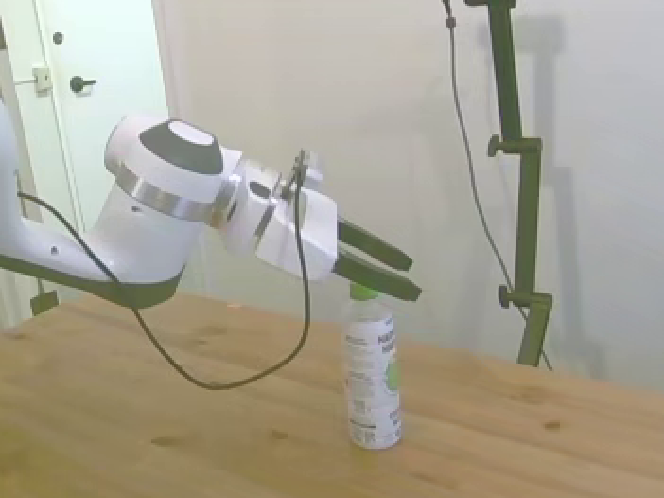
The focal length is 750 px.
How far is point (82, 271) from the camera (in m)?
0.672
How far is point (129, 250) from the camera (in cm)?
69.4
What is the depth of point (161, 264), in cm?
70.1
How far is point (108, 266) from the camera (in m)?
0.691
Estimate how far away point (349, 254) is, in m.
0.750
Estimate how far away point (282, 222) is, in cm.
71.4
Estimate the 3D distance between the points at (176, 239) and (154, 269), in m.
0.036
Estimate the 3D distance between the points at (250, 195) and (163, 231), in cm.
9.9
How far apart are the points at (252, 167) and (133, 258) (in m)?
0.168
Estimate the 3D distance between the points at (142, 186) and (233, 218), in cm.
11.4
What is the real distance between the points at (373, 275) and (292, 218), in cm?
10.0
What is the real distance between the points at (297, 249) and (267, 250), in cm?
3.0
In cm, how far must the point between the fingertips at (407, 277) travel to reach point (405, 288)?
4.9
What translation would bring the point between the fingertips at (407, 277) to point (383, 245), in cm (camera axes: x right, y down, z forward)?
-1.9, -3.2, 3.6
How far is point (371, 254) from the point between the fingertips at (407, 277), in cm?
5.6
